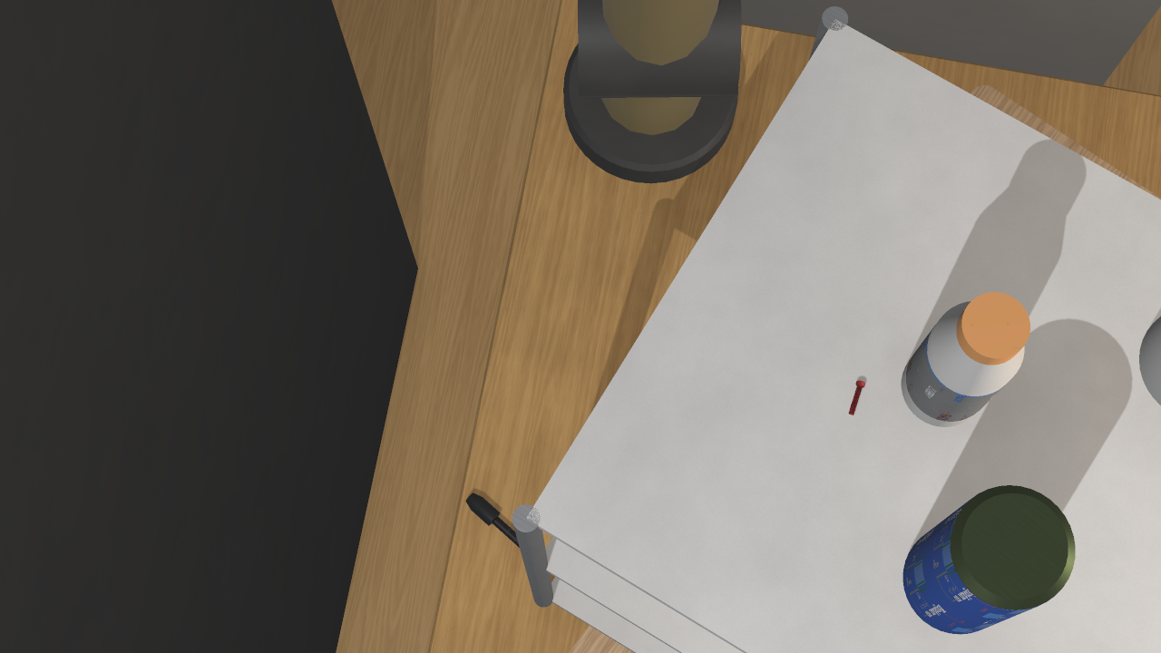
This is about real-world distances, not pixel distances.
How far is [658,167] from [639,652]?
341 millimetres

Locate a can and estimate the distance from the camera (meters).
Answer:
(990, 560), 0.807 meters

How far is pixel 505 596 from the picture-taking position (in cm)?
132.7

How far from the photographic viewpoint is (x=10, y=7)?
868 mm

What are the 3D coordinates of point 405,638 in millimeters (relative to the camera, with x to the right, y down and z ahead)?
(-205, 367, 2253)

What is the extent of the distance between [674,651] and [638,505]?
1.266 ft

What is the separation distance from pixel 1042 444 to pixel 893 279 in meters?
0.111

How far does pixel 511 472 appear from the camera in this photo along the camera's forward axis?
1347mm

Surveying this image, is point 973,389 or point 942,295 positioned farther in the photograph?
point 942,295

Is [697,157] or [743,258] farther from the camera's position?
[697,157]

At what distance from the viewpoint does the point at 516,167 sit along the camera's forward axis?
7.844 feet

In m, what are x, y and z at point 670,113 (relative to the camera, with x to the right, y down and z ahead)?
(0.063, -0.148, 1.334)

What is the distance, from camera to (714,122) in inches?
53.99

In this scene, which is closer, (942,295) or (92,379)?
(942,295)

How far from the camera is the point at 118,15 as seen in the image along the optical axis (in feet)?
3.357

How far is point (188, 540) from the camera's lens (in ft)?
4.599

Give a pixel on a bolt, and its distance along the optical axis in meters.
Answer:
[856, 396], 0.957 meters

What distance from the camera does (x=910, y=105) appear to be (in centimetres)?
99.7

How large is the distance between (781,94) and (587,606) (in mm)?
402
